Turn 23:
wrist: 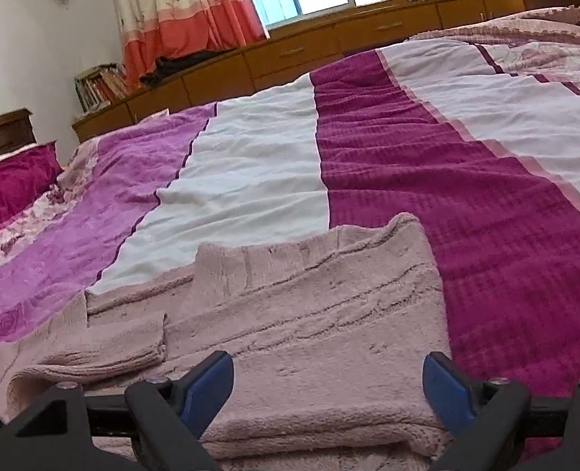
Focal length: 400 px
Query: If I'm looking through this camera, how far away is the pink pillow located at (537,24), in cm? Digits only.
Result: 80.4
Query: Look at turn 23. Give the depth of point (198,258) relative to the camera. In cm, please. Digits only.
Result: 35.5
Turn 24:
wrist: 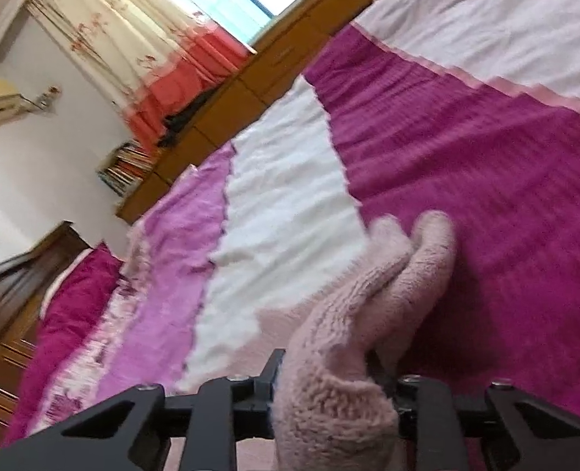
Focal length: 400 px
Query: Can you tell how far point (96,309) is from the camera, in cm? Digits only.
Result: 125.6
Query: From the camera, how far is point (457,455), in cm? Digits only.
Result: 5.9
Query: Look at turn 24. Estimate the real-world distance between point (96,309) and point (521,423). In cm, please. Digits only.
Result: 139.4
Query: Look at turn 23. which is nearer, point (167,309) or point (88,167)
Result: point (167,309)
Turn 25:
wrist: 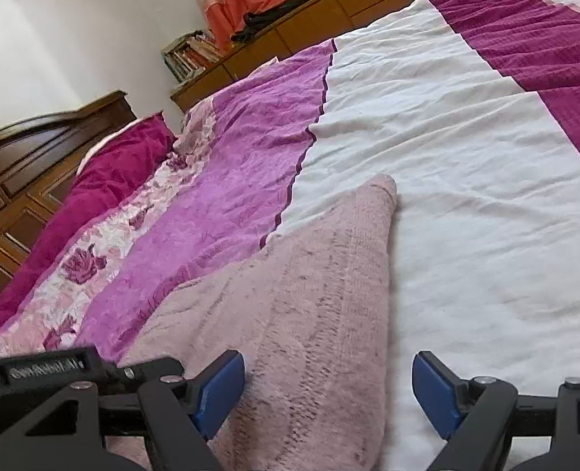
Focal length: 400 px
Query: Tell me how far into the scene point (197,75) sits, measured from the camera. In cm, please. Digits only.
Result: 254.2
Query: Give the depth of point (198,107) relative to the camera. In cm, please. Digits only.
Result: 129.8
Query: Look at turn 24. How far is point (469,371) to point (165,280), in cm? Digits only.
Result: 85.0
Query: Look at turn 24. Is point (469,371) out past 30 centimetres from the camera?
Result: no
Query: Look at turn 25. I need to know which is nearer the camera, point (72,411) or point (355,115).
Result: point (72,411)
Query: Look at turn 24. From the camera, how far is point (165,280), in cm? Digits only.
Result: 93.2
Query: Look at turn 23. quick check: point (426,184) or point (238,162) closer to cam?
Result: point (426,184)
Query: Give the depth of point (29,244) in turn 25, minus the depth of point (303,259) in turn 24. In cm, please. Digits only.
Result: 76.9
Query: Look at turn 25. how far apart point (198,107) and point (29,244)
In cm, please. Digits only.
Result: 72.7
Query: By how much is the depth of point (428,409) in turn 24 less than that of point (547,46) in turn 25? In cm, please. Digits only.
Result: 31.0
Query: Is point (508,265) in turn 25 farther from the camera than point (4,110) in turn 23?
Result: no
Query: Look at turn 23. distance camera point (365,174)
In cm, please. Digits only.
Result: 41.0
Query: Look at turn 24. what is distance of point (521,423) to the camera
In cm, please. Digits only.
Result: 6.5
